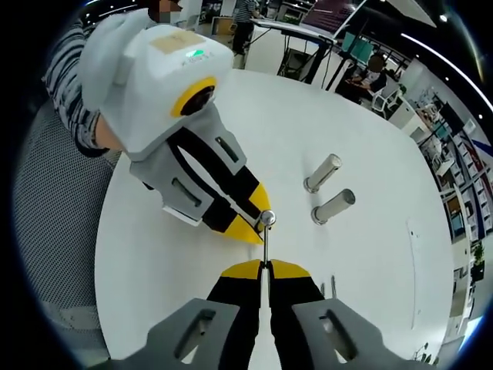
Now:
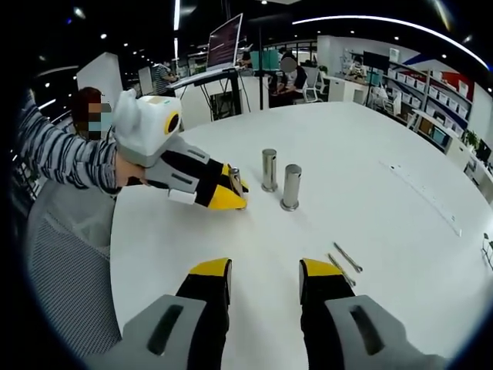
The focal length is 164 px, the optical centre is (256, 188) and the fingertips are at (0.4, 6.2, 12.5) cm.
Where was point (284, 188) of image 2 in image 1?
[326, 201]
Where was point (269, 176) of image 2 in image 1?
[319, 178]
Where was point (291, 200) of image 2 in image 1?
[324, 216]
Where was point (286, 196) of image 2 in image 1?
[323, 210]
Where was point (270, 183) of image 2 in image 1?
[316, 184]
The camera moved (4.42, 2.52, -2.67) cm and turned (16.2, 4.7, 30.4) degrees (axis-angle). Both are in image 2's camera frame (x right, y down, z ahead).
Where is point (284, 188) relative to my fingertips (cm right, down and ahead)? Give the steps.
In image 1: (326, 201)
Lens distortion: too large to triangulate
Depth: about 20.9 cm
Right of the camera = (x - centre x) * depth / focal length = (284 - 256) * 20.9 / 164 = 3.6 cm
Down from the camera = (y - centre y) * depth / focal length = (188 - 188) * 20.9 / 164 = 0.0 cm
Offset = (right, down, depth) - fingertips = (3.6, 0.0, 20.9) - (0.4, 6.2, 12.5) = (3.2, -6.2, 8.4) cm
Would closing now pinch that exact spot? no
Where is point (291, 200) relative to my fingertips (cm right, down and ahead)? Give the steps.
In image 1: (324, 216)
Lens distortion: too large to triangulate
Depth: about 21.1 cm
Right of the camera = (x - centre x) * depth / focal length = (291 - 256) * 21.1 / 164 = 4.5 cm
Down from the camera = (y - centre y) * depth / focal length = (200 - 188) * 21.1 / 164 = 1.5 cm
Offset = (right, down, depth) - fingertips = (4.5, 1.5, 21.1) - (0.4, 6.2, 12.5) = (4.1, -4.7, 8.6) cm
Would closing now pinch that exact spot? no
